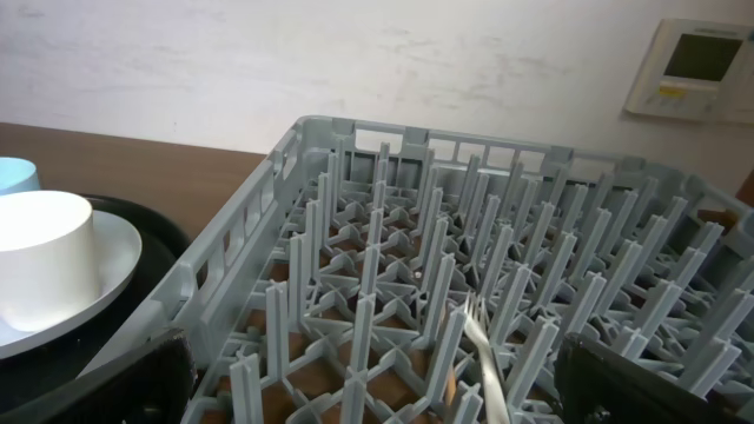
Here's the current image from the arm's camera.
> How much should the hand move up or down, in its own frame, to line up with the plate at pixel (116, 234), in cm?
10.2 centimeters down
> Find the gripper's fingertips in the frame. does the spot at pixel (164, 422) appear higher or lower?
Lower
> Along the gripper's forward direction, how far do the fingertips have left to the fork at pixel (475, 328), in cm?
16.6 centimeters
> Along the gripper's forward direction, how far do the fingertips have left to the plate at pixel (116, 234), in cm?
25.0 centimeters
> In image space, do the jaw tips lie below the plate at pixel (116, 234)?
Yes
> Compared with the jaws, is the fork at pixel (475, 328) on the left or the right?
Right
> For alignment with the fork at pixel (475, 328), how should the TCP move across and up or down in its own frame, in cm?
8.0 centimeters to the right and 14.0 centimeters down
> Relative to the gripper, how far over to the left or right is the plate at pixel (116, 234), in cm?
25.1 centimeters to the left
